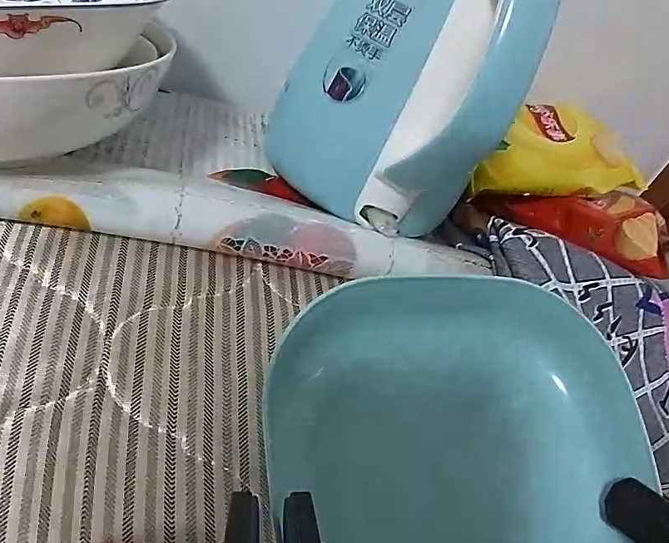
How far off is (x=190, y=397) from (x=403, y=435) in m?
0.10

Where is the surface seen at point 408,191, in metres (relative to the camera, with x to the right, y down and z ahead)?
(0.045, -0.049, 0.303)

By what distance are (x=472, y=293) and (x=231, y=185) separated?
0.17m

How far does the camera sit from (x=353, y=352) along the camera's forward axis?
16.4cm

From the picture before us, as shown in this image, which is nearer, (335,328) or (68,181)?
(335,328)

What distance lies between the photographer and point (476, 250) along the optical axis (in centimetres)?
35.1

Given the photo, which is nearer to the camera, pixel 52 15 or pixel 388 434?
pixel 388 434

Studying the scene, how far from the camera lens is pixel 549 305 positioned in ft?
0.58

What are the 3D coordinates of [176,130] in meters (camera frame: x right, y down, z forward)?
(-0.109, -0.106, 0.348)

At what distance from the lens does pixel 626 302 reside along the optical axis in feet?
1.13

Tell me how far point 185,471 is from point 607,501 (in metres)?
0.17

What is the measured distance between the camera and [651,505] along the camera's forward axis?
14.0 centimetres

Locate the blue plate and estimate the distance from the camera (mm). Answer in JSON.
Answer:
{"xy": [450, 456], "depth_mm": 164}

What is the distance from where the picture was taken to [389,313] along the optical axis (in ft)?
0.56

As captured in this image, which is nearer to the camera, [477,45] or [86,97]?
[86,97]

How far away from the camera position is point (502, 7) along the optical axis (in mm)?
218

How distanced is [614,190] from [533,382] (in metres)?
0.30

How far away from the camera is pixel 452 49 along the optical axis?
0.25 meters
